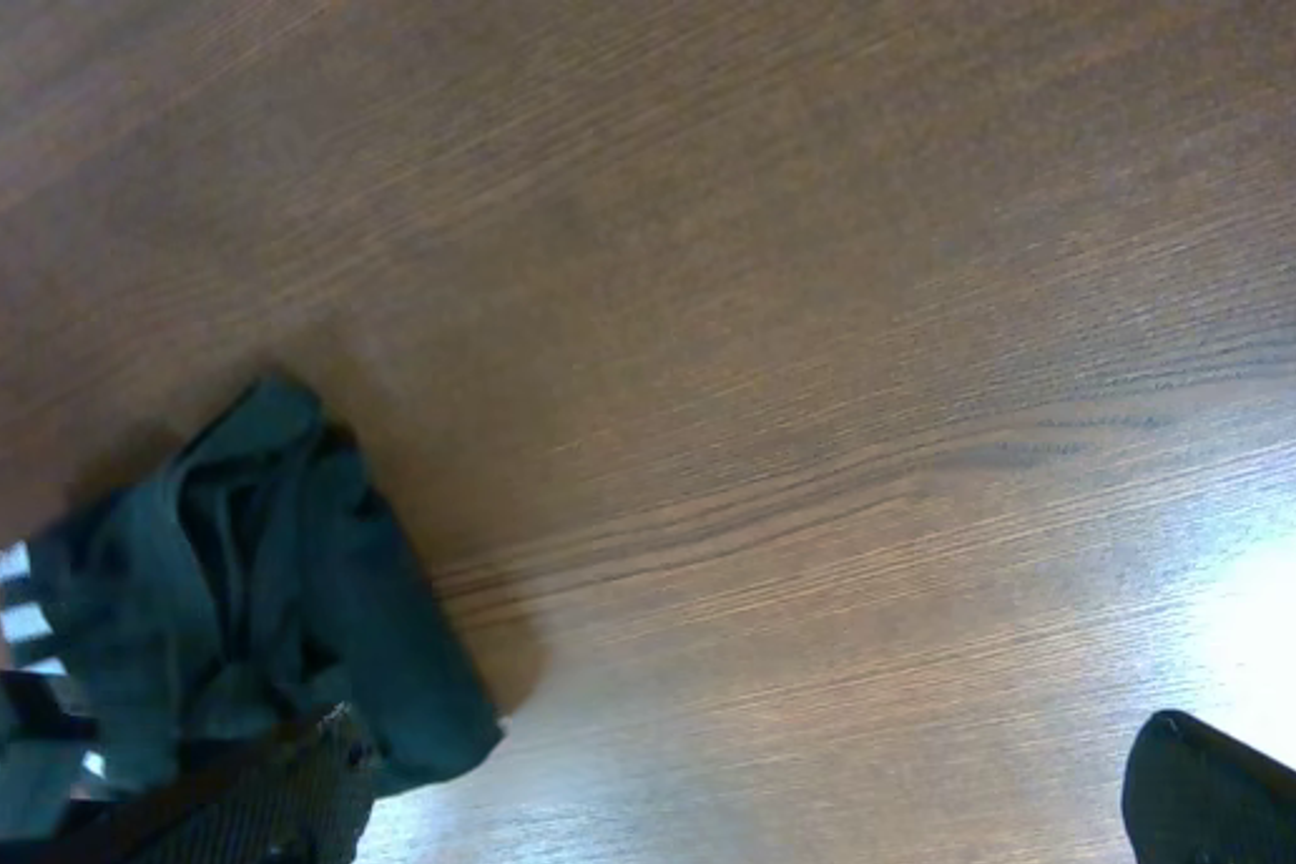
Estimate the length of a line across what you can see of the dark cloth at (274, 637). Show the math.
Physical size ≈ 16.0 cm
Edges: (102, 755), (409, 545)
Size in the image = √((409 - 102)² + (755 - 545)²) = 372 px
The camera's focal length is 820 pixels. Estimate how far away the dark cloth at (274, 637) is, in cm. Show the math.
Depth = focal length × physical size / size in the image = 820 × 16.0 / 372 = 35.3 cm
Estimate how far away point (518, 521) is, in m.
0.38
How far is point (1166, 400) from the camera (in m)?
0.31
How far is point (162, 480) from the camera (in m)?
0.37
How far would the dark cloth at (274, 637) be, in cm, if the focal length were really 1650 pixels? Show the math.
Depth = focal length × physical size / size in the image = 1650 × 16.0 / 372 = 71.0 cm
